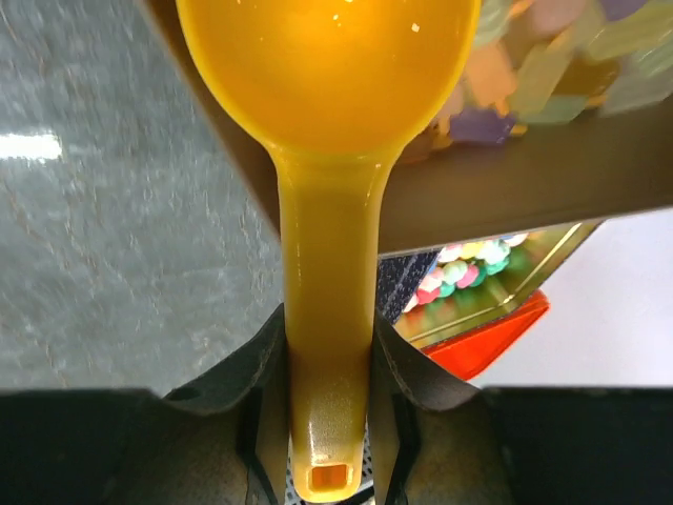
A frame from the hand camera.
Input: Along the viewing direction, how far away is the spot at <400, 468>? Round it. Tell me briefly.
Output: The distance from the camera to the spot at <400, 468> is 6 cm.
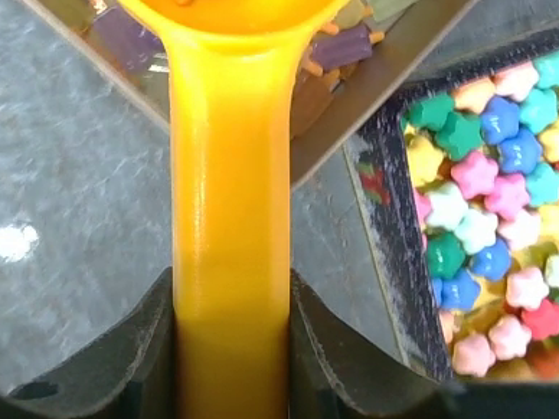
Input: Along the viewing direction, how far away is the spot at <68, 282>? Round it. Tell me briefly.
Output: The distance from the camera to the spot at <68, 282> is 25 cm.
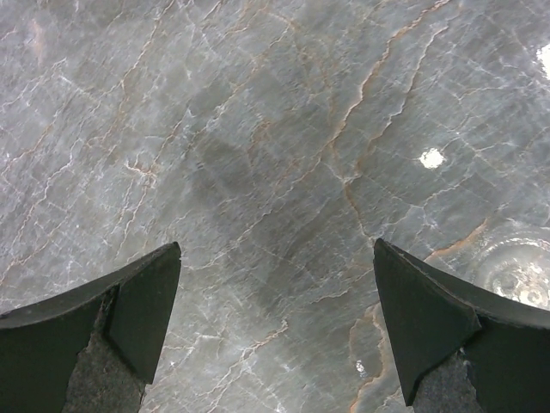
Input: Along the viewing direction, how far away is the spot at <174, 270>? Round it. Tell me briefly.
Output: The distance from the camera to the spot at <174, 270> is 14 cm.
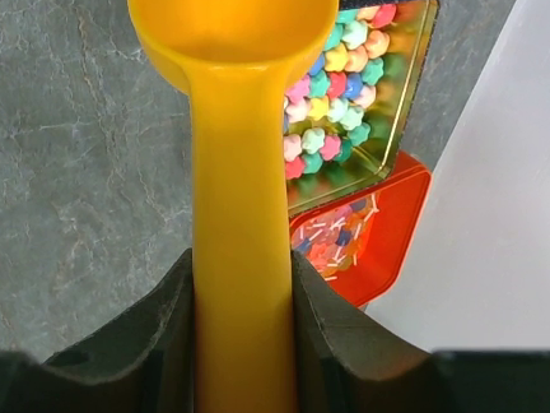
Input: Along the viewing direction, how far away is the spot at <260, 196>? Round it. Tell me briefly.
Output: The distance from the camera to the spot at <260, 196> is 11 cm.
